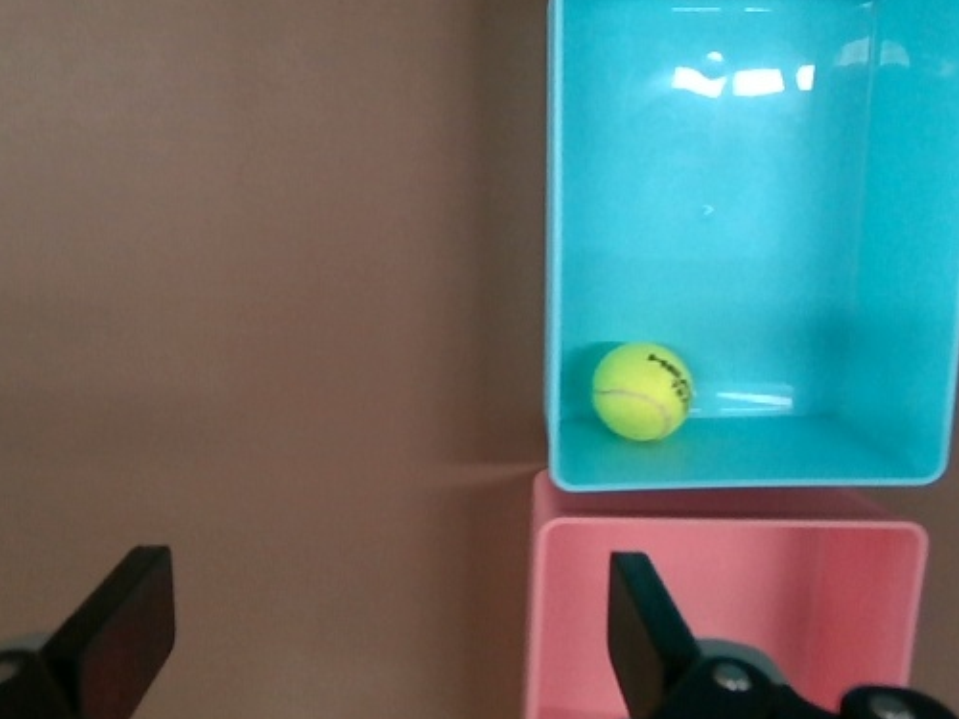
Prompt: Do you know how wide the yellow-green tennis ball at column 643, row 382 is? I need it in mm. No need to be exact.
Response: 64

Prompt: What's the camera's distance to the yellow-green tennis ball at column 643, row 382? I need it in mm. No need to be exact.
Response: 479

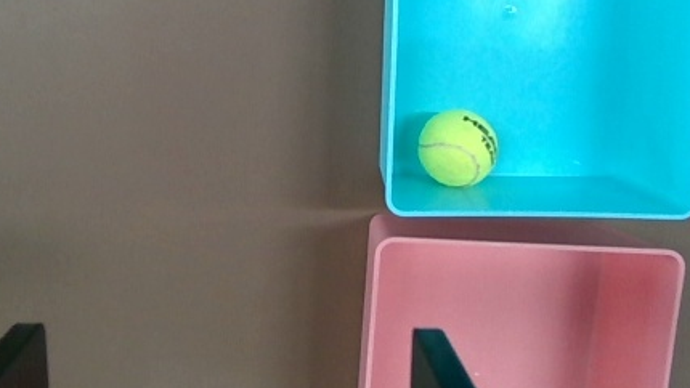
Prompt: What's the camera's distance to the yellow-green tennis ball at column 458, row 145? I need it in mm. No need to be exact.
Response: 507

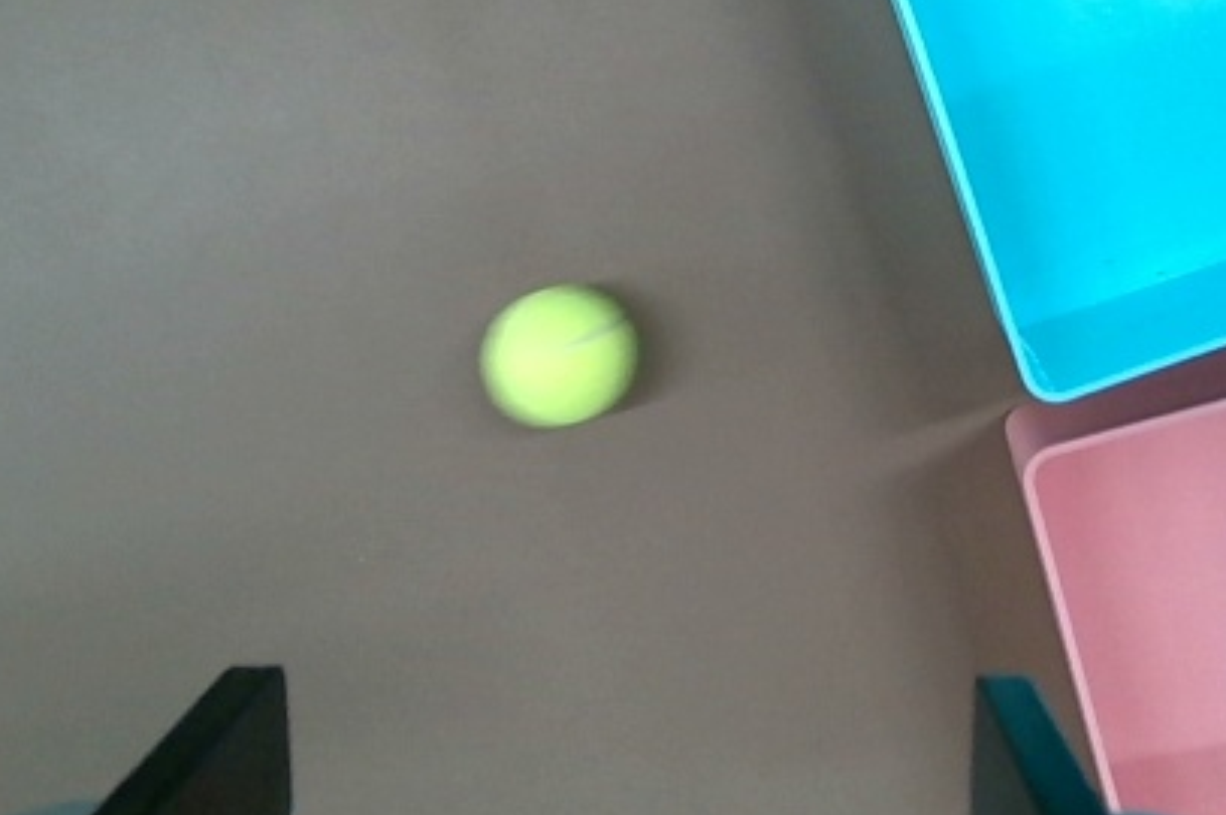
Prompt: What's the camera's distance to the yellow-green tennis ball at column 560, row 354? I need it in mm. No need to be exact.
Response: 547

